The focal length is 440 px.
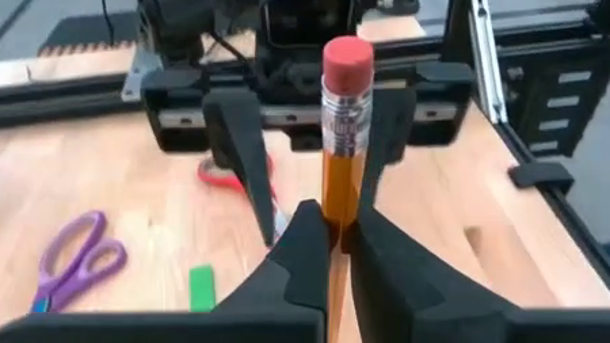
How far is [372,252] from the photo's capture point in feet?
0.260

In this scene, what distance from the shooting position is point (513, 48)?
592 millimetres

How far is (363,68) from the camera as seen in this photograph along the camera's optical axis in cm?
7.2

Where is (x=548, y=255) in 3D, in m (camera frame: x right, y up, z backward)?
(0.210, -0.072, -0.383)

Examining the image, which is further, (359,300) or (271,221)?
(271,221)

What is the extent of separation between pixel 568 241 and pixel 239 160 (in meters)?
0.324

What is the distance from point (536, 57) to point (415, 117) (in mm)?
431

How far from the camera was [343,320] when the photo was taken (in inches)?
13.88

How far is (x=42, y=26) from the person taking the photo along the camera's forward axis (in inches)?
103.39

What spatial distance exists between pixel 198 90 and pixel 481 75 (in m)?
0.405

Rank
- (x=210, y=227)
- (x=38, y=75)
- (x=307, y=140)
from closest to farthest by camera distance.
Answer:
(x=307, y=140)
(x=210, y=227)
(x=38, y=75)

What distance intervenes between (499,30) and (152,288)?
567mm

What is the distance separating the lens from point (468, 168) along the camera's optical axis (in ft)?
1.515

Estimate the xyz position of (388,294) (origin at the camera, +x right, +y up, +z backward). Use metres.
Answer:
(0.013, -0.019, -0.071)

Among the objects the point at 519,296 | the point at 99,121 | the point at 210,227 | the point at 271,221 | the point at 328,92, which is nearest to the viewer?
the point at 328,92

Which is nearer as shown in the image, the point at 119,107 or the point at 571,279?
the point at 571,279

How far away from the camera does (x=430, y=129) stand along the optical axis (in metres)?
0.265

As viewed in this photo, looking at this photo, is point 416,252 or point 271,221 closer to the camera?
point 416,252

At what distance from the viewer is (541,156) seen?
694 millimetres

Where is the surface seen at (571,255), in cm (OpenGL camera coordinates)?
(22.9, -7.2, -38.2)

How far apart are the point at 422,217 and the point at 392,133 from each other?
0.210 m

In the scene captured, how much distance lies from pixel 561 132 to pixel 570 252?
0.350 m

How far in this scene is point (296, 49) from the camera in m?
0.238
